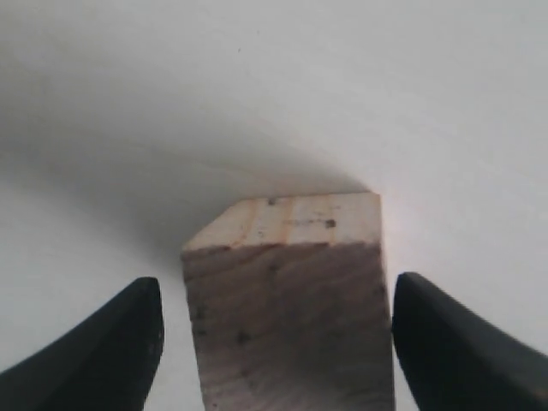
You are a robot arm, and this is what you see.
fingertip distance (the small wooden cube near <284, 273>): 2.5cm
